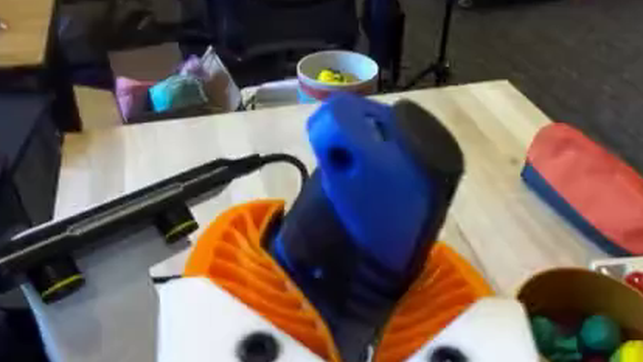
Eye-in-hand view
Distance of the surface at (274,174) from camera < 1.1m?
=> Yes
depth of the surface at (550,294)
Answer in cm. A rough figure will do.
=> Its depth is about 54cm.
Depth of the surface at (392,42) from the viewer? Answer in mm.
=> Depth: 2201mm.
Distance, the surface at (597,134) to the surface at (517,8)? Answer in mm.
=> My estimate is 1616mm.
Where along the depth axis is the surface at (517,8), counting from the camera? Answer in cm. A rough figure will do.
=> It's about 396cm away.
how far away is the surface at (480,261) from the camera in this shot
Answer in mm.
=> About 680mm.
